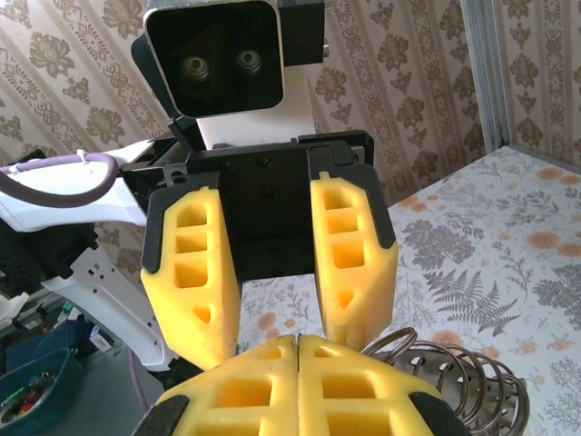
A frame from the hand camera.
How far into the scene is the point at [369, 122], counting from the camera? ~77.3 cm.
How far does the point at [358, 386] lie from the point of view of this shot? ~7.2 cm.
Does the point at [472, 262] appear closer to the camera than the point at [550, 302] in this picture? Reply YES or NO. NO.
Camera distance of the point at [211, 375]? ~7.1 cm.
